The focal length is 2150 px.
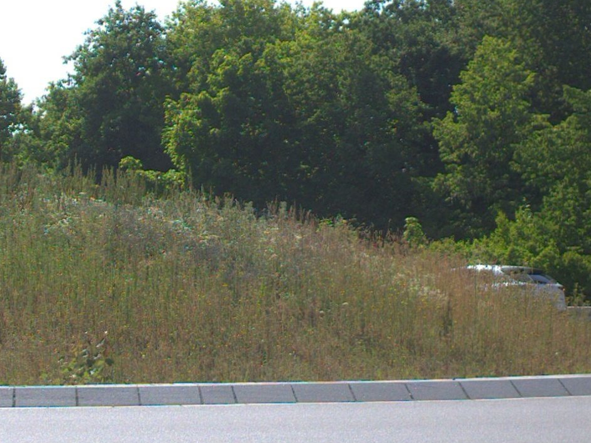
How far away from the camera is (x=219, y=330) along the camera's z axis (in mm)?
23559

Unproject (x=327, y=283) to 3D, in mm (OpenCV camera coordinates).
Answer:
(382, 726, 25575)

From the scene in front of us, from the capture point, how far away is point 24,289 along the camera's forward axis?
82.0ft

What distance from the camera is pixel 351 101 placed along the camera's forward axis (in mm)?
72138

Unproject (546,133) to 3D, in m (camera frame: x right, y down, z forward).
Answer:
(7.78, -2.72, 67.59)

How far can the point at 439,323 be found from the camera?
80.6ft

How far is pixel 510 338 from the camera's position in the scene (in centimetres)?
2514

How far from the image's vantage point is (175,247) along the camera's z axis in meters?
26.5

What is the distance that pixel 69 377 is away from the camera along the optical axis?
20.1 m

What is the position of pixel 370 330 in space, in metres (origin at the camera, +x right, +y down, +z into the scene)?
(0.84, 1.23, 24.42)

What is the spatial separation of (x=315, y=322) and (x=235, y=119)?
46.1 metres

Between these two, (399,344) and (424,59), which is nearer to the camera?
(399,344)

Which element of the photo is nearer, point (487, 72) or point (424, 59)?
point (487, 72)

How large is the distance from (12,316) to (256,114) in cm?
4539

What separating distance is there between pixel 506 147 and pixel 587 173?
10.9 meters

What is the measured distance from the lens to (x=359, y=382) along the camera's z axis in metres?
18.9

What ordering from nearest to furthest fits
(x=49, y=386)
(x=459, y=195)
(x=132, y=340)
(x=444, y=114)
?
(x=49, y=386) < (x=132, y=340) < (x=459, y=195) < (x=444, y=114)

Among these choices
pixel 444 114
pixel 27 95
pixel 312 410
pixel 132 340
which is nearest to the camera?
pixel 312 410

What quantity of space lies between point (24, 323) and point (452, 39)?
50.2 meters

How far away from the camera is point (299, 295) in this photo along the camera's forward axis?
25784 mm

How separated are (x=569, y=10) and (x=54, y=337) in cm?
5245

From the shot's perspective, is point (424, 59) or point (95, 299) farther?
point (424, 59)

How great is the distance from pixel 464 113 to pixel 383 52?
11.3 feet
